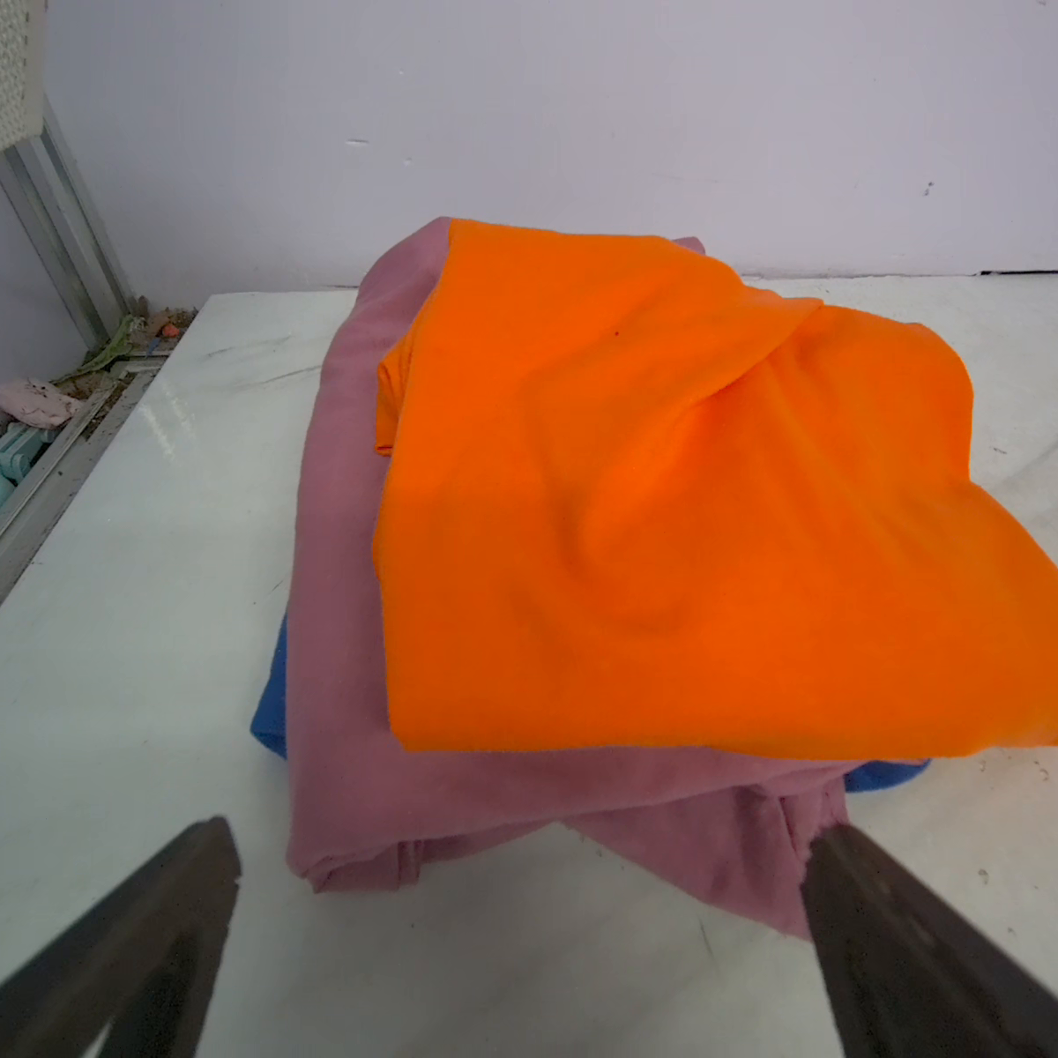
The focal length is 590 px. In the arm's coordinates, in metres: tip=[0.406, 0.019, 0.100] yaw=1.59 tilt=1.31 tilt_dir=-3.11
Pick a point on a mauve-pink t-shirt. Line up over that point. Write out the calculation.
Mauve-pink t-shirt: pixel (338, 714)
Going straight down, the gripper lands at: (536, 992)
Gap right in the image ≈ -0.049 m
Gap up in the image ≈ 0.044 m
Image right, in the arm's axes = (cos(yaw), sin(yaw)) = (cos(1.59), sin(1.59)) = (-0.019, 1.000)
Image up, in the arm's axes = (-sin(yaw), cos(yaw)) = (-1.000, -0.019)
Move = gap right × image right + gap up × image up = -0.049 × (-0.019, 1.000) + 0.044 × (-1.000, -0.019) = (-0.043, -0.050) m
Target = tip + move = (0.406, 0.019) + (-0.043, -0.050) = (0.363, -0.031) m
Distance to move = √((-0.043)² + (-0.050)²) = 0.066 m
Lined up before the move (within 0.02 m)? 0.066 ≥ 0.02, so no
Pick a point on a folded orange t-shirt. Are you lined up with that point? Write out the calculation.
Folded orange t-shirt: pixel (703, 513)
Going straight down, the gripper lands at: (536, 992)
Gap right in the image ≈ 0.042 m
Gap up in the image ≈ 0.070 m
Image right, in the arm's axes = (cos(yaw), sin(yaw)) = (cos(1.59), sin(1.59)) = (-0.019, 1.000)
Image up, in the arm's axes = (-sin(yaw), cos(yaw)) = (-1.000, -0.019)
Move = gap right × image right + gap up × image up = 0.042 × (-0.019, 1.000) + 0.070 × (-1.000, -0.019) = (-0.071, 0.041) m
Target = tip + move = (0.406, 0.019) + (-0.071, 0.041) = (0.335, 0.060) m
Distance to move = √((-0.071)² + 0.041²) = 0.082 m
Lined up (within 0.02 m)? 0.082 ≥ 0.02, so no
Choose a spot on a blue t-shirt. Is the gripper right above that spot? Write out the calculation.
Blue t-shirt: pixel (267, 714)
Going straight down, the gripper lands at: (536, 992)
Gap right in the image ≈ -0.080 m
Gap up in the image ≈ 0.060 m
Image right, in the arm's axes = (cos(yaw), sin(yaw)) = (cos(1.59), sin(1.59)) = (-0.019, 1.000)
Image up, in the arm's axes = (-sin(yaw), cos(yaw)) = (-1.000, -0.019)
Move = gap right × image right + gap up × image up = -0.080 × (-0.019, 1.000) + 0.060 × (-1.000, -0.019) = (-0.058, -0.081) m
Target = tip + move = (0.406, 0.019) + (-0.058, -0.081) = (0.348, -0.062) m
Distance to move = √((-0.058)² + (-0.081)²) = 0.100 m
Lined up (within 0.02 m)? 0.100 ≥ 0.02, so no
